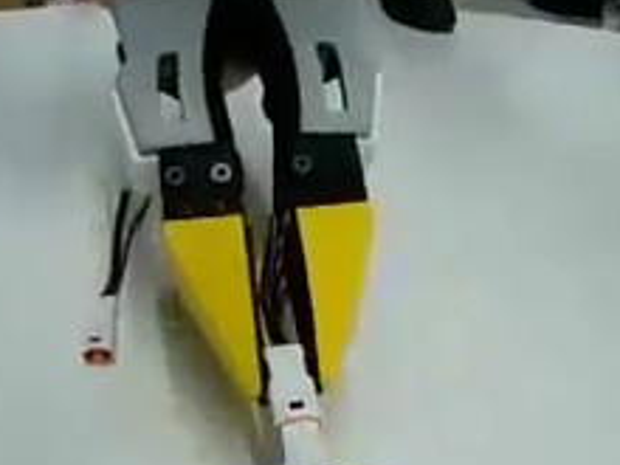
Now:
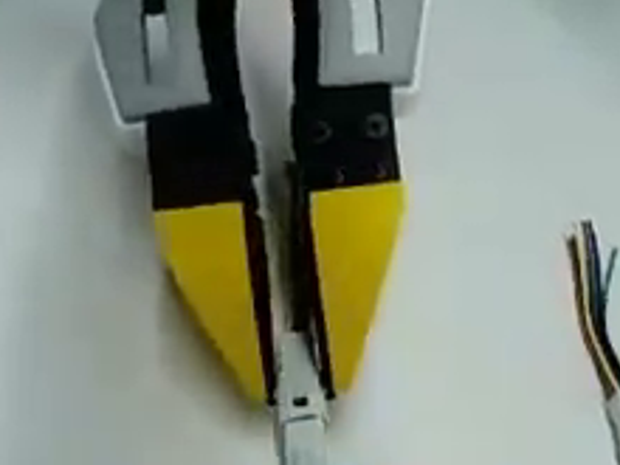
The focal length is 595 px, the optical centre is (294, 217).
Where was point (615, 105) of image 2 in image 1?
[402, 146]
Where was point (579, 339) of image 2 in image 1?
hidden
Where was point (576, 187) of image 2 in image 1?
hidden
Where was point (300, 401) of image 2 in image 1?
moved
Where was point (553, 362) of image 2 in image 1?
hidden
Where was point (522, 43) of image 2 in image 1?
hidden
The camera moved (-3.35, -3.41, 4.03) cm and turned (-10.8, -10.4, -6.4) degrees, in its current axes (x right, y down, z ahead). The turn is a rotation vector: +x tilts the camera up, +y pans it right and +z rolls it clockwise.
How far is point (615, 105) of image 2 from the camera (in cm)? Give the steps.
In image 1: (402, 146)
Lens distortion: too large to triangulate
Depth by eye ≈ 26.0 cm
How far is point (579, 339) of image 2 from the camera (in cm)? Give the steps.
In image 1: hidden, so can't triangulate
Depth by eye ≈ 16.7 cm
